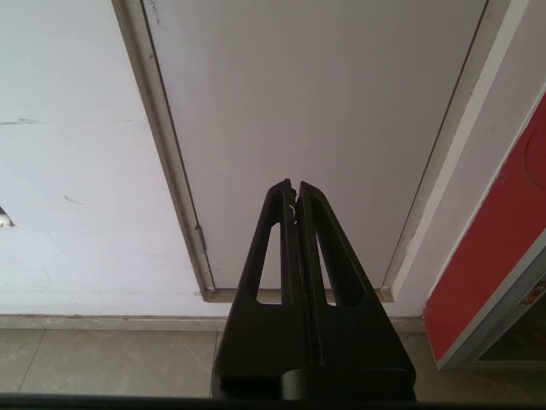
Of the spot at pixel x=61, y=271 and the spot at pixel x=389, y=46, which has the smaller depth?

The spot at pixel x=389, y=46.

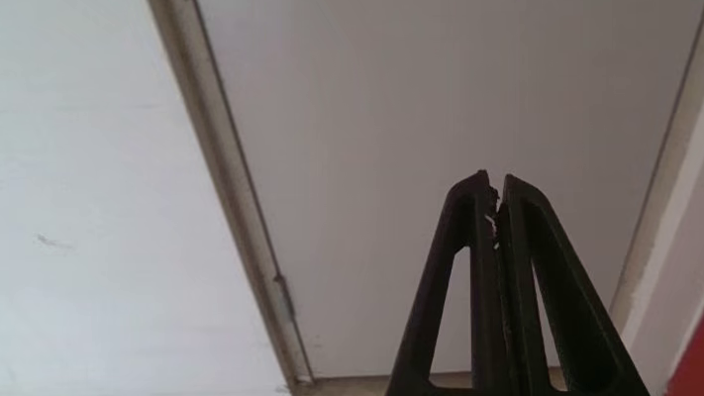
Of the spot at pixel x=141, y=290 and the spot at pixel x=582, y=3, which has the smaller depth?

The spot at pixel x=582, y=3.

